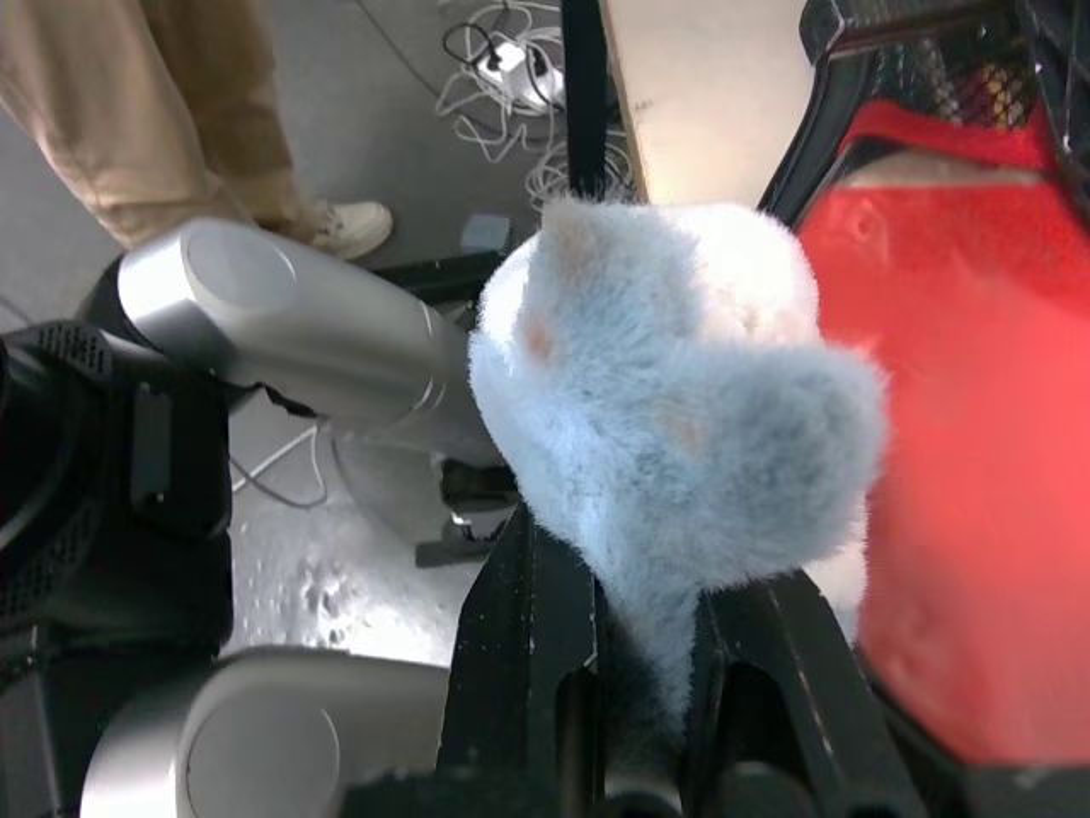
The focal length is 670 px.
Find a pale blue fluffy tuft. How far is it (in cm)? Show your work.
Pixel: (682, 391)
Opposite edges: (556, 197), (786, 572)
Size in the image = √((786 − 556)² + (572 − 197)²) = 440 px
True size ≈ 4.0 cm
Depth = focal length × true size / size in the image = 670 × 4.0 / 440 = 6.1 cm
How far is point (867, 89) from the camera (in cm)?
17.8
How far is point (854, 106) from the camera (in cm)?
17.7
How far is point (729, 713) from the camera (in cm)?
6.2
